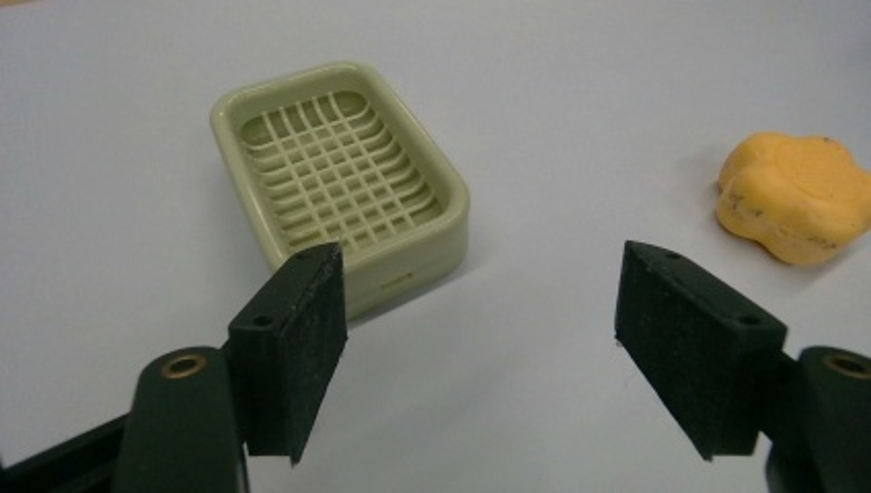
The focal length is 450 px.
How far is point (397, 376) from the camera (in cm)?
17.0
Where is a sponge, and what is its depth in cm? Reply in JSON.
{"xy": [796, 198], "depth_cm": 18.8}
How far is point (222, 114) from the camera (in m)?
0.205
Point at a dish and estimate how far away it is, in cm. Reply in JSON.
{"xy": [344, 185], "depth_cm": 20.2}
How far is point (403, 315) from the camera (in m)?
0.185
